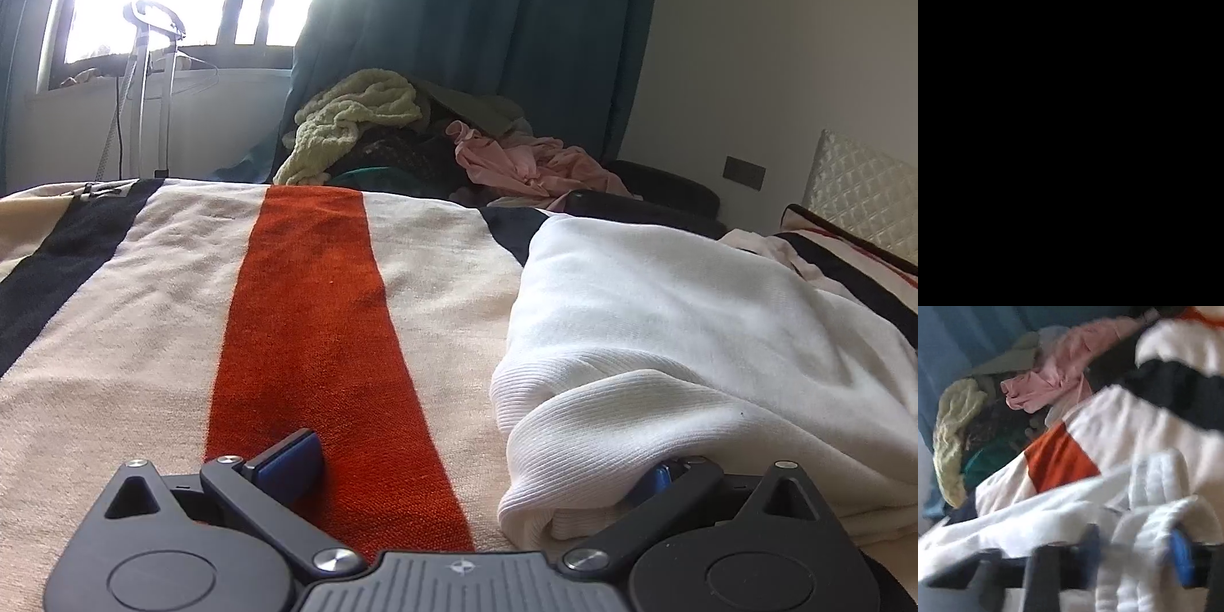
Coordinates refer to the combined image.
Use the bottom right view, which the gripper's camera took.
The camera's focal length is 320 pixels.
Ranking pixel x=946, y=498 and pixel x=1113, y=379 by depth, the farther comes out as pixel x=946, y=498.
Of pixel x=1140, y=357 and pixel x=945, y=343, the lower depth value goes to pixel x=1140, y=357.
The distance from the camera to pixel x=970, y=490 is one hundred twenty-two centimetres.
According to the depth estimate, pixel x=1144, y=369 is fifty-one centimetres from the camera.
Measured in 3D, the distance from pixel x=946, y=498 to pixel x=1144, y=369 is one hundred four centimetres.
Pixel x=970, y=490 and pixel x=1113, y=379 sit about seventy centimetres from each other.
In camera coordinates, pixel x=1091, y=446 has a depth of forty-four centimetres.
